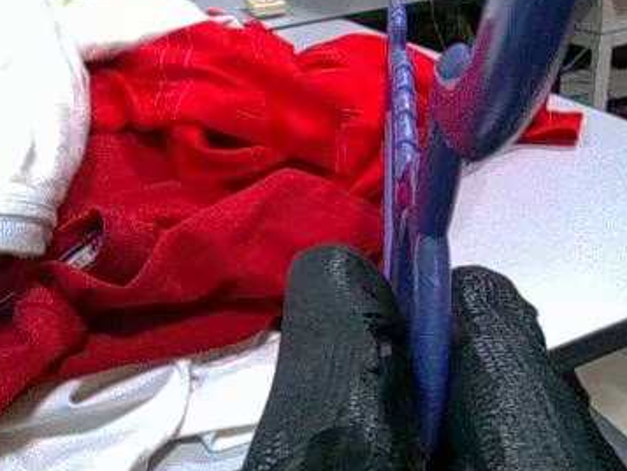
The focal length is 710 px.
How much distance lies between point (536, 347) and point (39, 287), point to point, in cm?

21.9 centimetres

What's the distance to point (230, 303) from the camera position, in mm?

292 millimetres

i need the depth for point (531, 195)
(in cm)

41.1 centimetres

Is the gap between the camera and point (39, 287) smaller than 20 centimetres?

no

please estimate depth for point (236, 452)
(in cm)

26.2 centimetres

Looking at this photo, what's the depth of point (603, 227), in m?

0.368 metres

